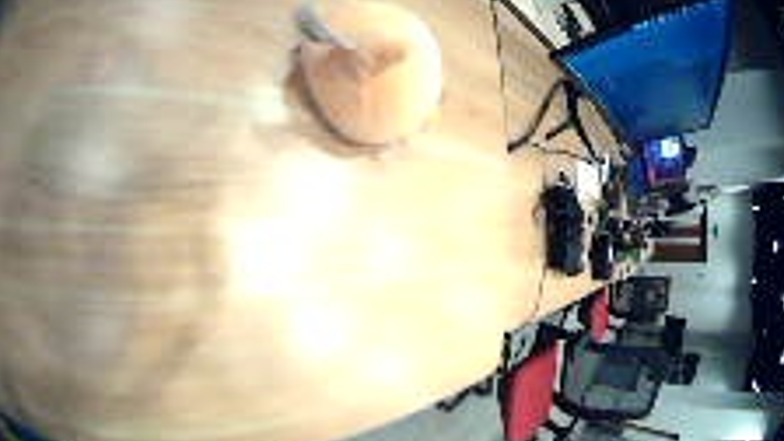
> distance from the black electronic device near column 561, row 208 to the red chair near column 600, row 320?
173.7 centimeters
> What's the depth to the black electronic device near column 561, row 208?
52.6 centimeters
